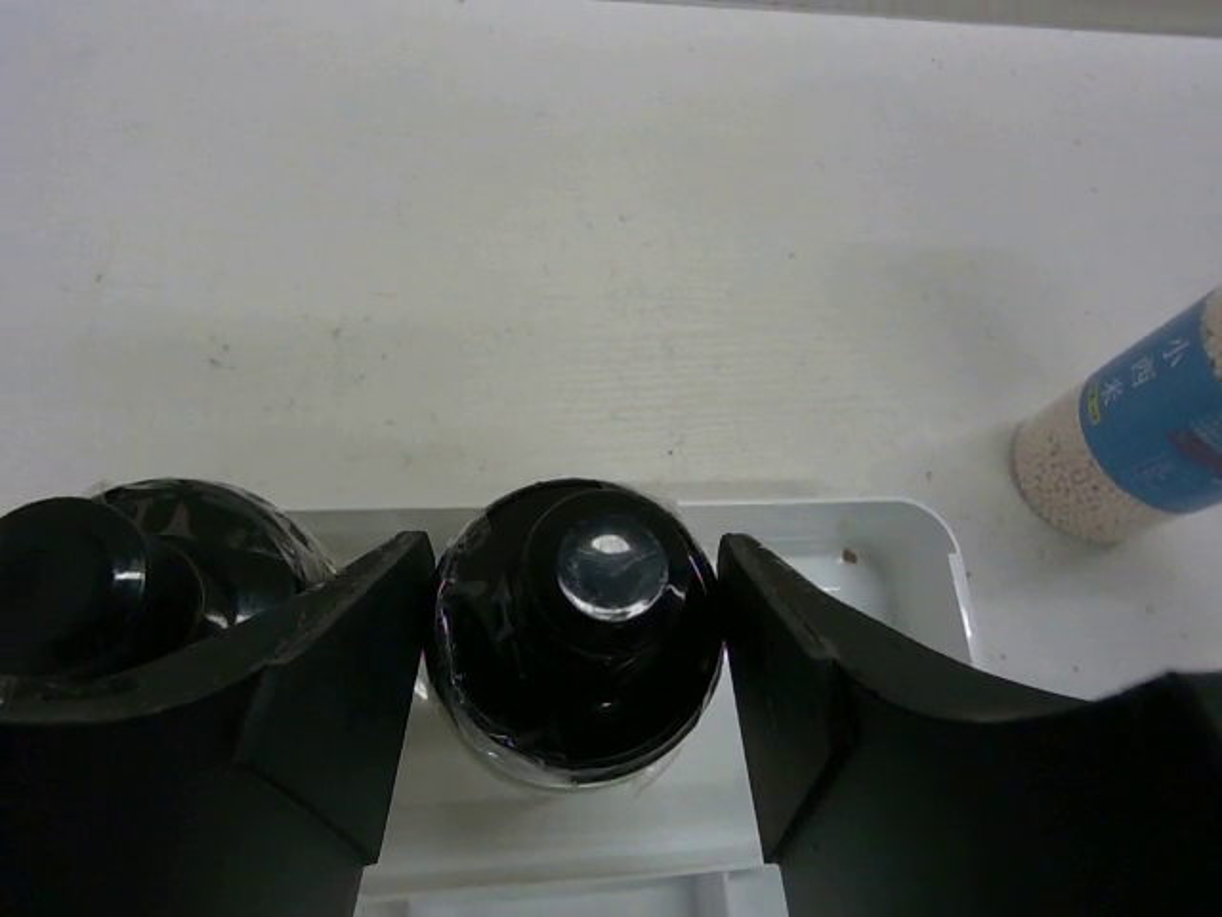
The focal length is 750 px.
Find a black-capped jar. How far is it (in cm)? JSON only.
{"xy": [573, 640], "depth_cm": 11.3}
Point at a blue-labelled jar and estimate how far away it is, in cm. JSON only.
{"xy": [1127, 430], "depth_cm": 24.3}
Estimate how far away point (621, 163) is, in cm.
33.5
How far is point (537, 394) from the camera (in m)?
0.284
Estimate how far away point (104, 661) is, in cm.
10.3
